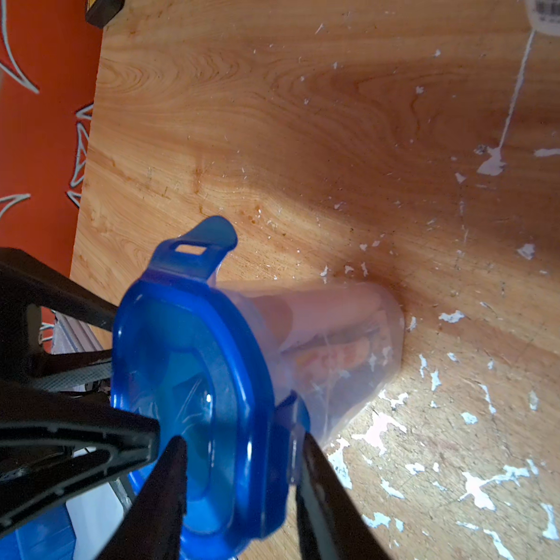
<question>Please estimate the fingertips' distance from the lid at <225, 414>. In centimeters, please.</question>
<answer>1.3 cm</answer>
